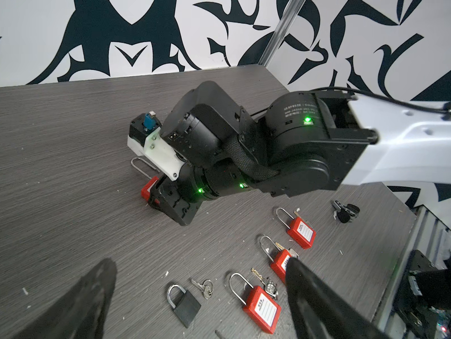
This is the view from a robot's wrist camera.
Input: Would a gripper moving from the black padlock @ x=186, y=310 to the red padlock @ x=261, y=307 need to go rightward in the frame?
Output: Yes.
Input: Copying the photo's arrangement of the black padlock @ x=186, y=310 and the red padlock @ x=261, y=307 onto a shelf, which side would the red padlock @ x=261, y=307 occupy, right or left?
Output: Right.
